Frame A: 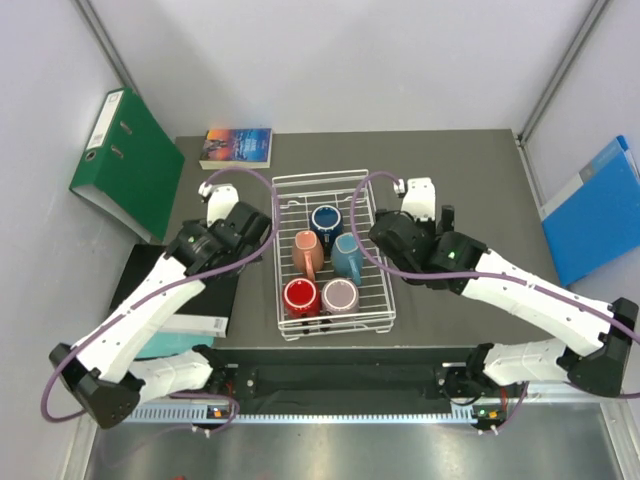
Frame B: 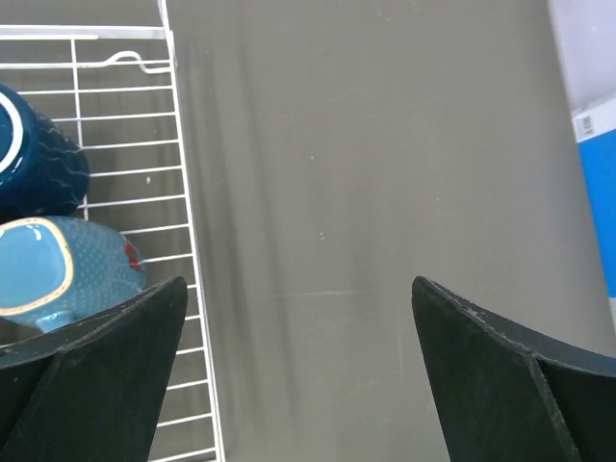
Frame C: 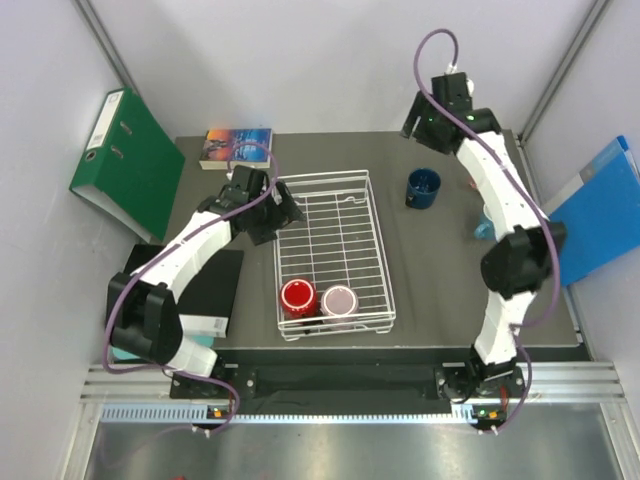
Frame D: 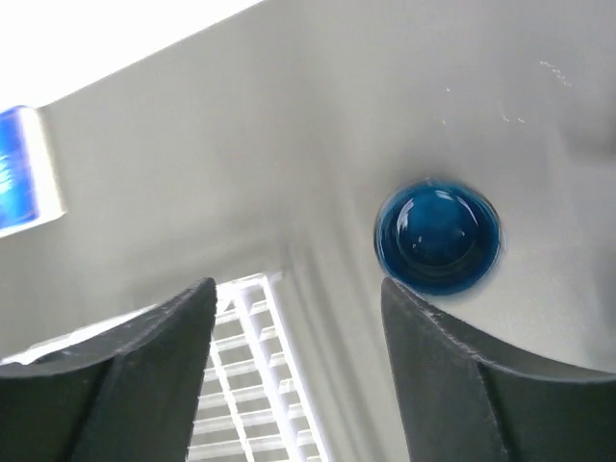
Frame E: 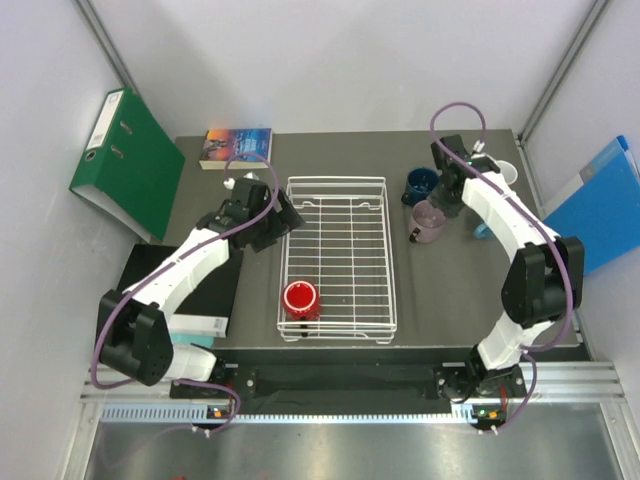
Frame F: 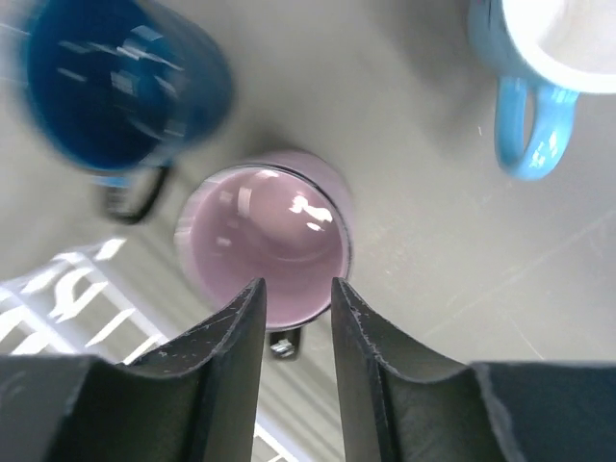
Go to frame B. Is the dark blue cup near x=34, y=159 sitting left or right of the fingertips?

Left.

